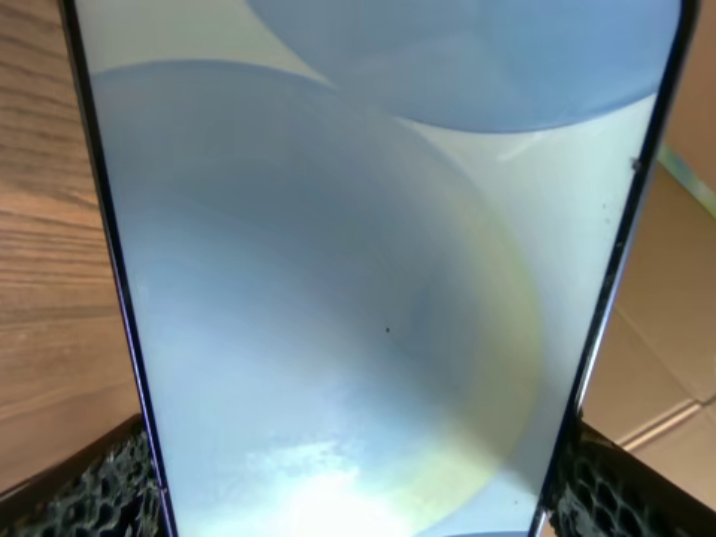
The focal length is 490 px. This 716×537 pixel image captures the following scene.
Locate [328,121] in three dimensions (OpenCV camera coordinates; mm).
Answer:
(-4, -19, 63)

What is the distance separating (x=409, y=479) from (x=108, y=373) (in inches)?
12.08

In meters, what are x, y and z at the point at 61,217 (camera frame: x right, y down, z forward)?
(-0.113, -0.020, 0.185)

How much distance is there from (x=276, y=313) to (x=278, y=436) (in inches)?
0.95

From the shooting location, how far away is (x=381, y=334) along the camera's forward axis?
0.076 m

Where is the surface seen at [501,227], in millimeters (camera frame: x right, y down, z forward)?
(21, -6, 69)

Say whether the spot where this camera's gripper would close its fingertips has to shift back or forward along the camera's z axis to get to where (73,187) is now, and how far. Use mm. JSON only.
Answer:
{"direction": "forward", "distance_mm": 81}

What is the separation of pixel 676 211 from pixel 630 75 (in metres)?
0.928

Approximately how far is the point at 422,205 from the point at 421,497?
0.056m

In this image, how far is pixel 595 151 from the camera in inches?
2.52

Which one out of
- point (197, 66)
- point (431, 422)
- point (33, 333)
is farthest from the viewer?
point (33, 333)

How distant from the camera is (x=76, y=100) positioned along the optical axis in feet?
0.489

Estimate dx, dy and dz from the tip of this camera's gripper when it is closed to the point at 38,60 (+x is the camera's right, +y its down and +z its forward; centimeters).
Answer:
(-8.7, -9.0, 3.6)

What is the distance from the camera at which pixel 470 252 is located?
0.071 meters

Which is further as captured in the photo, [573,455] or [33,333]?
[33,333]

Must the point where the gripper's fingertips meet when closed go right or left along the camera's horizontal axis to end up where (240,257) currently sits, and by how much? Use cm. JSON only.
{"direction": "left", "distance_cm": 1.7}

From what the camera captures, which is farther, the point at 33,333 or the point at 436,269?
the point at 33,333

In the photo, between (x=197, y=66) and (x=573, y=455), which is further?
(x=573, y=455)

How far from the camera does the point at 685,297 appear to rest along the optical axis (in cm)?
81.7

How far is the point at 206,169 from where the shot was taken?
6.6 cm

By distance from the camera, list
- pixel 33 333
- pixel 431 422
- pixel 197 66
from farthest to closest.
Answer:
1. pixel 33 333
2. pixel 431 422
3. pixel 197 66

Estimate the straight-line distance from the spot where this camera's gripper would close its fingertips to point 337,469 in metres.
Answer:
0.009

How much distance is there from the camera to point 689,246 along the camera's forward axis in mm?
816

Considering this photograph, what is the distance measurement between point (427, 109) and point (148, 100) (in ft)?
0.118

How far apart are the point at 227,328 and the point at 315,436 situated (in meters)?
0.025

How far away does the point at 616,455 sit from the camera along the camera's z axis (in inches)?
2.93

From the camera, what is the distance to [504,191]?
6.7 cm
